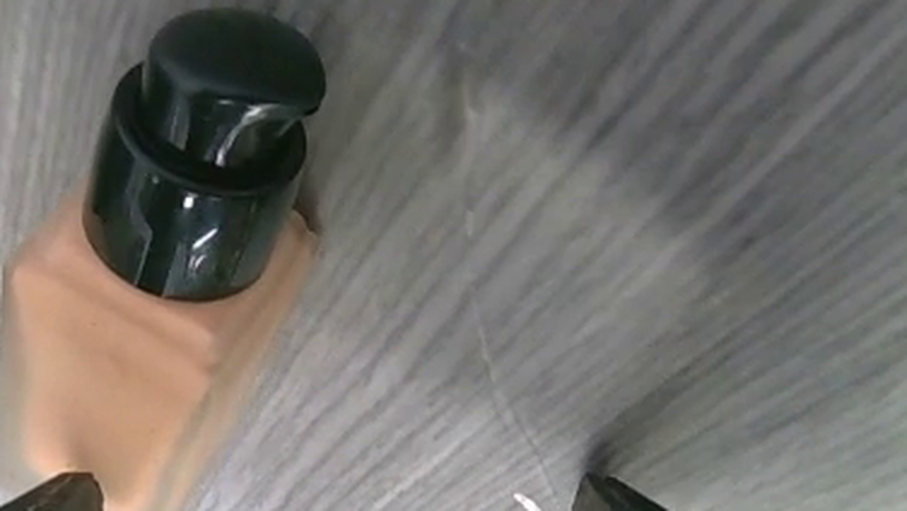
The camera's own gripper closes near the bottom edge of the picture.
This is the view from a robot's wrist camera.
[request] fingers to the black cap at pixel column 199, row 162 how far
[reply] approx 6.3 centimetres
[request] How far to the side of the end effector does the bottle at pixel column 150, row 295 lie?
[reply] It comes to 2.3 centimetres left.
